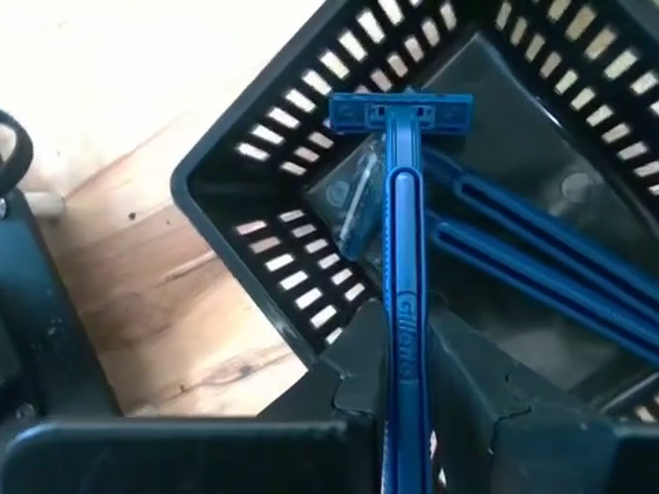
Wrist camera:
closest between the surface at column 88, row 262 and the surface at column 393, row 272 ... The surface at column 393, row 272
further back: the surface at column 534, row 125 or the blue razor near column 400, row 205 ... The surface at column 534, row 125
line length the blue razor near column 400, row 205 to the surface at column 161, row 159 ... 127 millimeters
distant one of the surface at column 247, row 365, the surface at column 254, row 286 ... The surface at column 247, row 365
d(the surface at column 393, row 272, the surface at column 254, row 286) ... 43 millimeters
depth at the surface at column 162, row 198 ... 191 millimeters
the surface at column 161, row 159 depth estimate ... 189 millimeters
